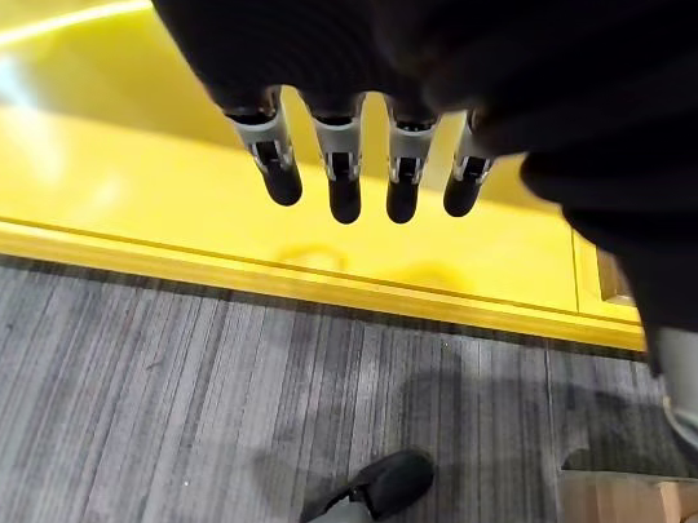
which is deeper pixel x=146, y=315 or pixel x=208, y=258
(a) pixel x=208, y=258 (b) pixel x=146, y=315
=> b
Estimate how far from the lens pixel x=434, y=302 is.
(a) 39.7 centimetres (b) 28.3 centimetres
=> a
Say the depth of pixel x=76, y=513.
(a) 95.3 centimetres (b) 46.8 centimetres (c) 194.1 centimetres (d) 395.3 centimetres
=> b
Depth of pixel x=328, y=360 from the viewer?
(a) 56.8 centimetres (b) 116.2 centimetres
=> a
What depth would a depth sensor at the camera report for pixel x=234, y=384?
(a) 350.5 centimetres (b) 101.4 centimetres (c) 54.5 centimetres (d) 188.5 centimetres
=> c
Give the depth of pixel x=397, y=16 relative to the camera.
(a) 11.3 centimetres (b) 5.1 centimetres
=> b
